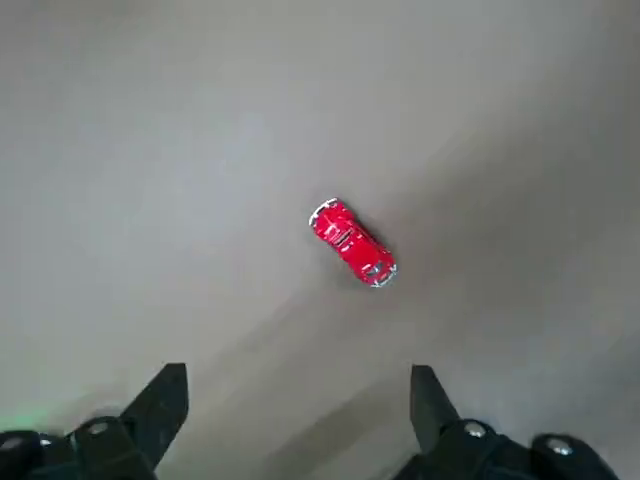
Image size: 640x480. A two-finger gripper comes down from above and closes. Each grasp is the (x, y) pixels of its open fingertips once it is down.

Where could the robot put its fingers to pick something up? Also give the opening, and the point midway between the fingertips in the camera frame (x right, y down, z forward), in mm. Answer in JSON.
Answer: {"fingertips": [[335, 261], [374, 225]], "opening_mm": 61, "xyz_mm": [38, -2, 452]}

